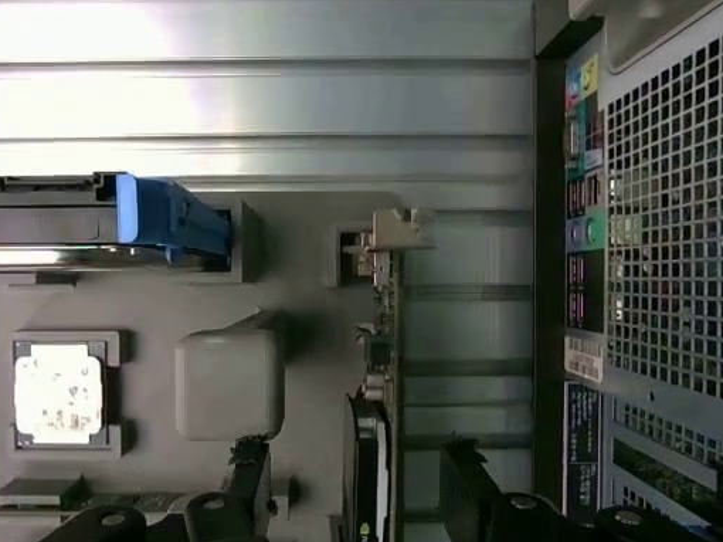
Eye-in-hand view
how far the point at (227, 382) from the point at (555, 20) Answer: About 224 millimeters.
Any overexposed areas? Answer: Yes, glare on shiny metal
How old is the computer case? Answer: Can't tell from the photo
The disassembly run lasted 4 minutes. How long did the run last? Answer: The run lasted 4 minutes.
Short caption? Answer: Gripper above computer parts
